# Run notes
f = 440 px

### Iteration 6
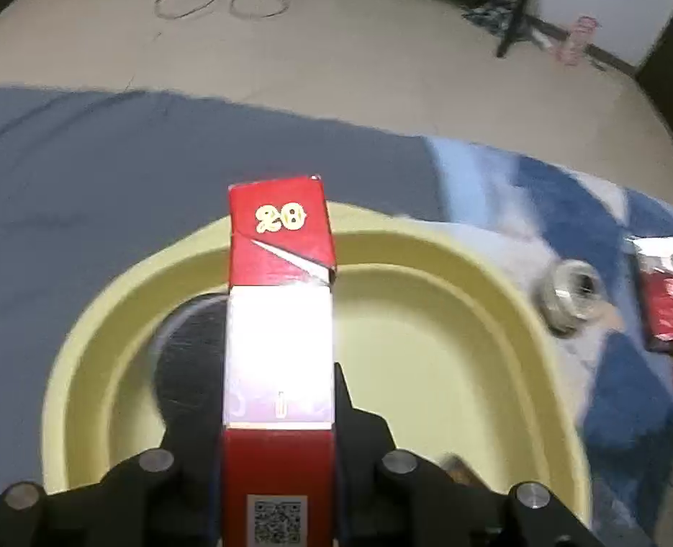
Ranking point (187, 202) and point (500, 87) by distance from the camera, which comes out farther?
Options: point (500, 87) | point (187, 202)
point (500, 87)
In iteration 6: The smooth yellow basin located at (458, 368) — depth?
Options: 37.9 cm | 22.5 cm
22.5 cm
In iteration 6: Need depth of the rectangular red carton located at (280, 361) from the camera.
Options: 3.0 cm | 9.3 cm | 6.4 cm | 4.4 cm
9.3 cm

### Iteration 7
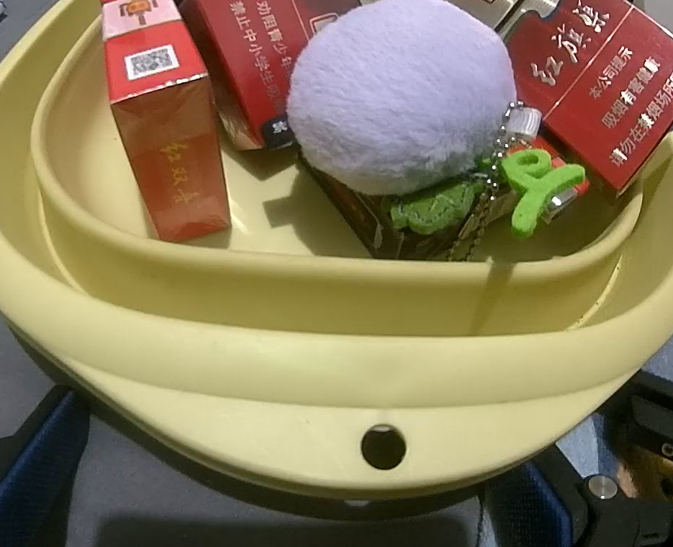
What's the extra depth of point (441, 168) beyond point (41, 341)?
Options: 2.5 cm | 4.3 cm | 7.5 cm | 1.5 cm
2.5 cm
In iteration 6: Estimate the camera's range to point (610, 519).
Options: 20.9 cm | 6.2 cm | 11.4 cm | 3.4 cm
20.9 cm

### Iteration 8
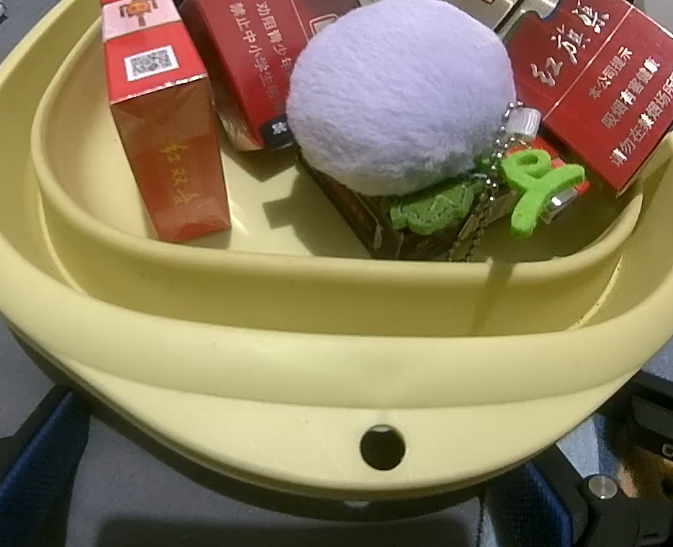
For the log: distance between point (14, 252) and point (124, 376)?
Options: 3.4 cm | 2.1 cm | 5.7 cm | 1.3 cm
3.4 cm
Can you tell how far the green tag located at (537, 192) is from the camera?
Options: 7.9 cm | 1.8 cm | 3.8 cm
7.9 cm
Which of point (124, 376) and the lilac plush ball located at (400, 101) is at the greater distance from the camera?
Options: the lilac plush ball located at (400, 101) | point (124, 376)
the lilac plush ball located at (400, 101)
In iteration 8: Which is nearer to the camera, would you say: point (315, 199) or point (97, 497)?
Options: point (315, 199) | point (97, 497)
point (97, 497)
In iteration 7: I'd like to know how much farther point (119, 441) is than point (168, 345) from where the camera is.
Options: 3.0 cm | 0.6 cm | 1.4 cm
3.0 cm
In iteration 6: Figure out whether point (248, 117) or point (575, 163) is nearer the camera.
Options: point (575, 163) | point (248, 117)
point (248, 117)
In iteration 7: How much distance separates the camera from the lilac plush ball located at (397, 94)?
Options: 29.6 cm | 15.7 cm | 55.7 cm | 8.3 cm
8.3 cm
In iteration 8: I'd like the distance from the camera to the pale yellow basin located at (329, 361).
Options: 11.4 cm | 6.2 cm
6.2 cm
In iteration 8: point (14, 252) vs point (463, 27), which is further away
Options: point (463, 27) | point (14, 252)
point (463, 27)
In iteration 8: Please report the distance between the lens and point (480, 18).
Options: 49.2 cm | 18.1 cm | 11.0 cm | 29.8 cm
11.0 cm
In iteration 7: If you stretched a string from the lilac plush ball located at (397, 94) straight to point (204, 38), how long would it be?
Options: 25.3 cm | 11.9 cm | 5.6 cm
5.6 cm
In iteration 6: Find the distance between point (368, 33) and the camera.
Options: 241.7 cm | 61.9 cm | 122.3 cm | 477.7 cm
122.3 cm
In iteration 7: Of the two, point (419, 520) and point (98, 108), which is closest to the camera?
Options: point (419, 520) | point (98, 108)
point (419, 520)
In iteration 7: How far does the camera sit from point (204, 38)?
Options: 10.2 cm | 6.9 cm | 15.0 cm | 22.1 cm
10.2 cm
